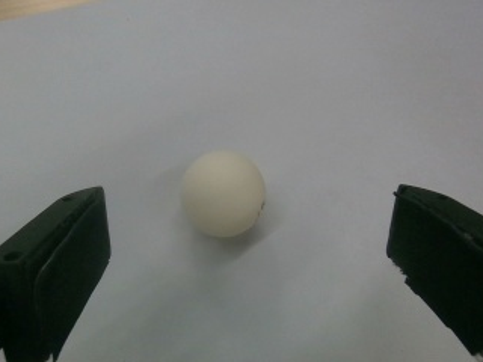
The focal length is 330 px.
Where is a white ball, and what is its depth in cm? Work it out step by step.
Location: (224, 184)
Endpoints: (223, 151), (223, 236)
Size in the image = 236 - 151 = 85 px
Actual size ≈ 3.7 cm
Distance from the camera = focal length × actual size / size in the image = 330 × 3.7 / 85 = 14.4 cm
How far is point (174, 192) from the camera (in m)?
0.175
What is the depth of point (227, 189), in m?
0.138
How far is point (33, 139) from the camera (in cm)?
18.6
